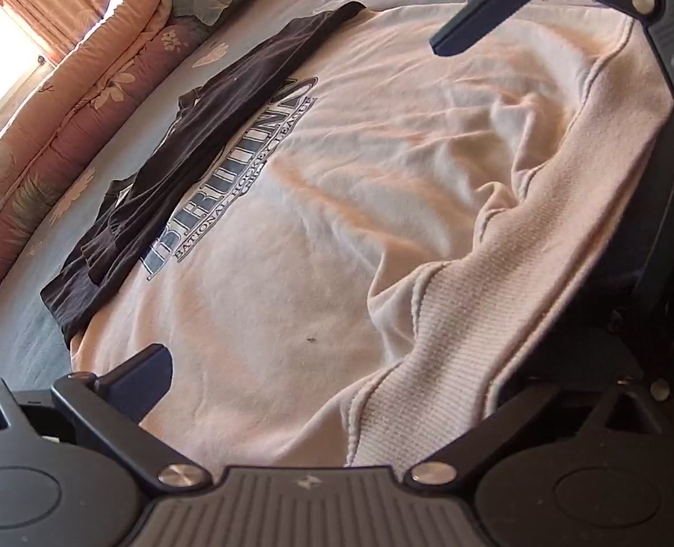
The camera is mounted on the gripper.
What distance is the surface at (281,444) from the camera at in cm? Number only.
17.6
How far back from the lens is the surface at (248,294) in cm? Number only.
24.6
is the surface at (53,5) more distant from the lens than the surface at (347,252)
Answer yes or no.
Yes
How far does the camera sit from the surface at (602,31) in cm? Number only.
19.9
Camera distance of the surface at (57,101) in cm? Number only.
79.3
